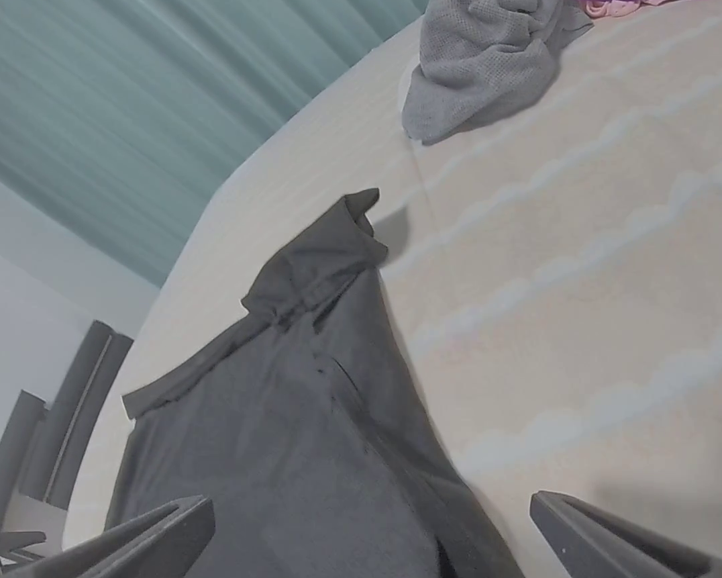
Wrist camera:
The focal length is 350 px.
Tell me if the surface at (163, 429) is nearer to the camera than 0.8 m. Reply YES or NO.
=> YES
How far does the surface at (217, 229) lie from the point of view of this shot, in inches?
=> ~35 in
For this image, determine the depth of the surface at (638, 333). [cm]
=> ~12 cm
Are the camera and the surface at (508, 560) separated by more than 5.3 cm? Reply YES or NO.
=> YES
